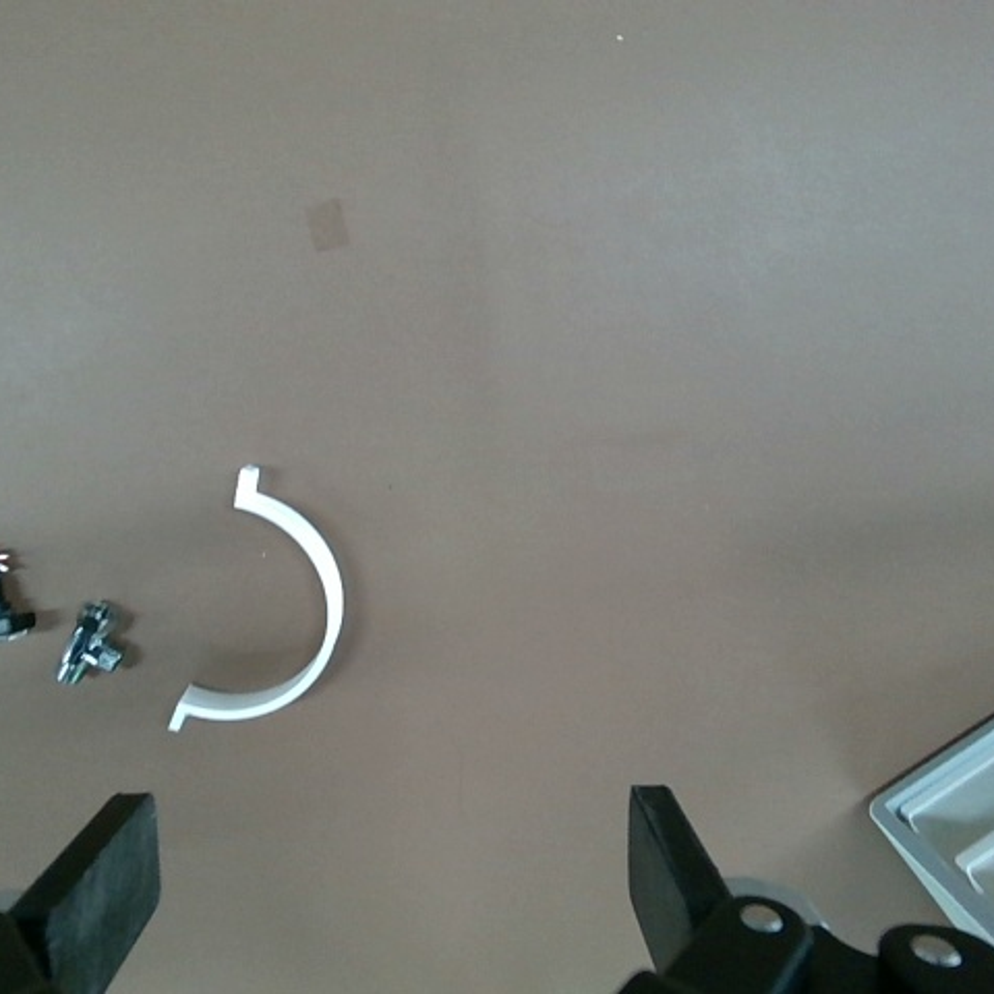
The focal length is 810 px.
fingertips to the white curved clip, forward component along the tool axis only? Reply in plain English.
Along the gripper's pointing direction, the white curved clip lies ahead of the fingertips by 38.7 cm.
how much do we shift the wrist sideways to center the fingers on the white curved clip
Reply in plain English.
The left-right offset of the white curved clip with respect to the end effector is 16.4 cm left.
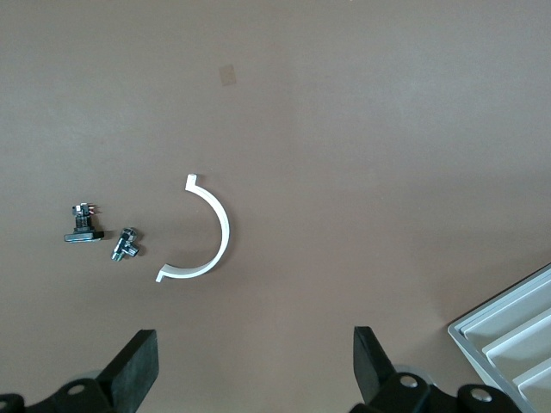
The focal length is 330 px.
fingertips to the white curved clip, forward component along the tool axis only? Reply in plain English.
Along the gripper's pointing direction, the white curved clip lies ahead of the fingertips by 39.6 cm.
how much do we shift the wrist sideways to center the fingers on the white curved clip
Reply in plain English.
The left-right offset of the white curved clip with respect to the end effector is 17.3 cm left.
